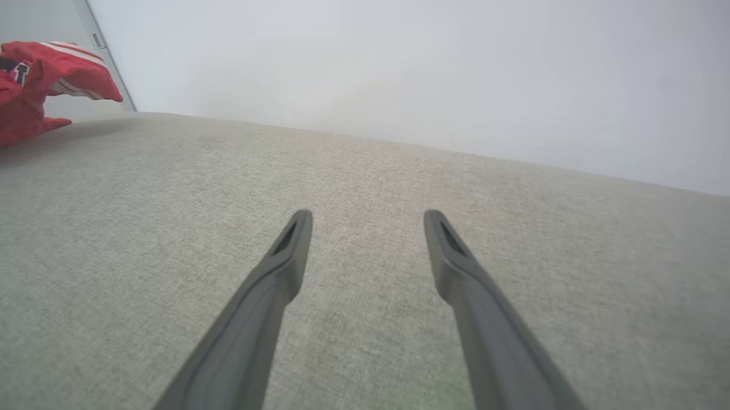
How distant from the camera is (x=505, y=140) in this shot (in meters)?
0.463

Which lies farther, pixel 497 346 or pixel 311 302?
pixel 311 302

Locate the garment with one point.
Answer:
[40, 80]

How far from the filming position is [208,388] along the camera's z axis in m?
0.053

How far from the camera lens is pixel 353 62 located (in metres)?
0.491

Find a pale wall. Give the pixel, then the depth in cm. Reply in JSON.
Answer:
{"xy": [400, 69], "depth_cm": 46.9}

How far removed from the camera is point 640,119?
0.380 metres

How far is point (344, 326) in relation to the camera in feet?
0.433

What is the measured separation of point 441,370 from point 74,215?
278 millimetres

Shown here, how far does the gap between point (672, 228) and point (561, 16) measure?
0.317 metres

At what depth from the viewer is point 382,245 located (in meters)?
0.177

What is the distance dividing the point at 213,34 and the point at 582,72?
2.205 feet

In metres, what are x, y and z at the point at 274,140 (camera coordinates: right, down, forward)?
(-0.109, -0.075, 0.333)

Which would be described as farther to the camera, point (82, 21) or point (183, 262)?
point (82, 21)

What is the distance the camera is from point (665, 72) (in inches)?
13.53

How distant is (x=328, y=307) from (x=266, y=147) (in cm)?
22.8

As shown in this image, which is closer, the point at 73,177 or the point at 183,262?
the point at 183,262

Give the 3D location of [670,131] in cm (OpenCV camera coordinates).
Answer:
(43.5, -10.2, 37.2)

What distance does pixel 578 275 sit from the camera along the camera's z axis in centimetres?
15.6
